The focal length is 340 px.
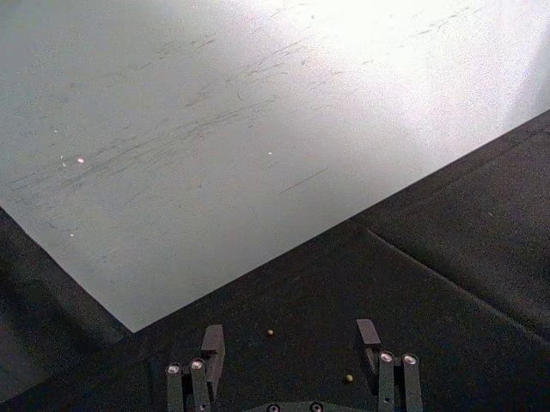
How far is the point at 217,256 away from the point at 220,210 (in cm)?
10.4

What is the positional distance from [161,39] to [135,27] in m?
0.043

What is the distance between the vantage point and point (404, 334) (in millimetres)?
279

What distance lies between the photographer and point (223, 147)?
663mm

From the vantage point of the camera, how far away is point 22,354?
1.730ft

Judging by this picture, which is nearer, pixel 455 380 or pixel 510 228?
pixel 455 380

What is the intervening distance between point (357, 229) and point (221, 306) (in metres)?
0.185

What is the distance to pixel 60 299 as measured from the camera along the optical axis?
54.5 centimetres

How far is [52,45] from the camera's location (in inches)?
20.67

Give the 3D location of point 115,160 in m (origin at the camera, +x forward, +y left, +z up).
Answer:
(0.604, 0.288, 0.073)

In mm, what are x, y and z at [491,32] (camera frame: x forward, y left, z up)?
(787, -504, 396)

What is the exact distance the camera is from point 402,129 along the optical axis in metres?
0.790

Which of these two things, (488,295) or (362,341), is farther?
(488,295)

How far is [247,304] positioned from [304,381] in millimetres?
118

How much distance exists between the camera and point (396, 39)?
71.5 cm

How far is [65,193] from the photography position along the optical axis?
59.4 centimetres

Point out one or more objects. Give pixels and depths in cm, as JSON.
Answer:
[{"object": "pale wall", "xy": [369, 51], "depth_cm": 70.4}]

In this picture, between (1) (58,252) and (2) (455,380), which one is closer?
(2) (455,380)
